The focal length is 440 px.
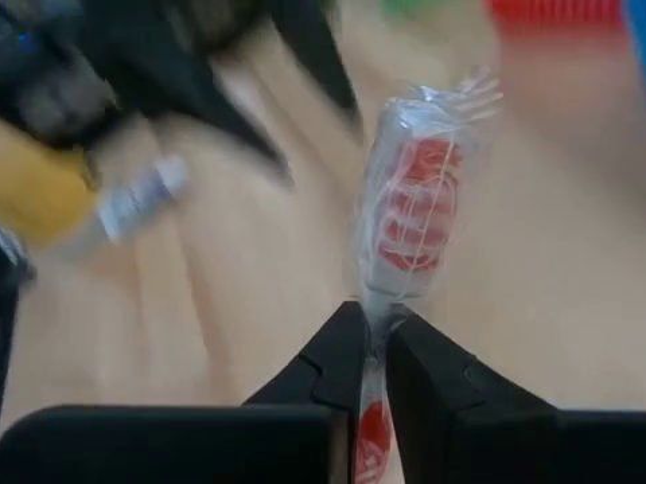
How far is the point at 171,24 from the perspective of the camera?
172mm

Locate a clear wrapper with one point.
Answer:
[412,202]

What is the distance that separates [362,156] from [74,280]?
29.8cm

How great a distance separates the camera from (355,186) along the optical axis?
1.018 feet

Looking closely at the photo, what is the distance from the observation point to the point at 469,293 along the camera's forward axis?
227 millimetres

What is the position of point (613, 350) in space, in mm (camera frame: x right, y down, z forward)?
(125, 47, 182)

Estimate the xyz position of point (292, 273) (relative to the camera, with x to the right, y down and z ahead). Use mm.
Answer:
(-20, 21, 293)

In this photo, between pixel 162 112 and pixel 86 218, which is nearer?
pixel 162 112

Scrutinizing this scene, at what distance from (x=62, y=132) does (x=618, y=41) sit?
321 mm

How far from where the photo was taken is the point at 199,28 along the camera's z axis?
7.36 inches

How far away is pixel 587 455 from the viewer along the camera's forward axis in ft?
0.11

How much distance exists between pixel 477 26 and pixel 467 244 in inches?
8.09

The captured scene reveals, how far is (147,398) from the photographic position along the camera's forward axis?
295mm

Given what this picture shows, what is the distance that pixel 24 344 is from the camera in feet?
1.31

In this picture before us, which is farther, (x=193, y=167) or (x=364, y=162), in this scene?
(x=193, y=167)

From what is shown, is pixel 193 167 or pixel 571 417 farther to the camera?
pixel 193 167

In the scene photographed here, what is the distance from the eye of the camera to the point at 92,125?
0.20 m

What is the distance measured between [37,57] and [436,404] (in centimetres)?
18.5
